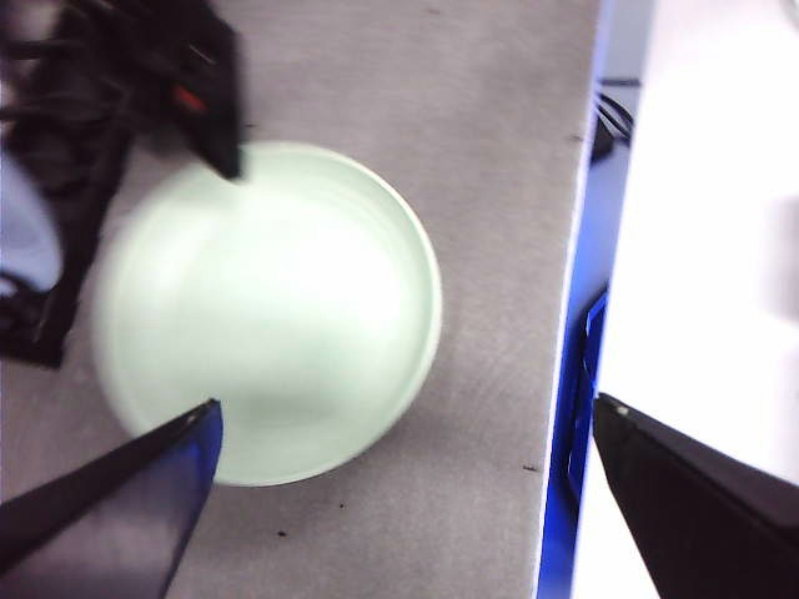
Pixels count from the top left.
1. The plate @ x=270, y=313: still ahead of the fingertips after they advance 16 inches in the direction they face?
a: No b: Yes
a: No
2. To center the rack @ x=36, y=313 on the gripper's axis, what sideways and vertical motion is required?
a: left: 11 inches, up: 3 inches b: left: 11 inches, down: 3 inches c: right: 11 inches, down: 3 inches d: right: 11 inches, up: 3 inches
b: left: 11 inches, down: 3 inches
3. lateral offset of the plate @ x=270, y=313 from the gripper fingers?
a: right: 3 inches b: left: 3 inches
b: left: 3 inches
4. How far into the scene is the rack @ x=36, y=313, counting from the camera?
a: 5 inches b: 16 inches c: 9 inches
b: 16 inches
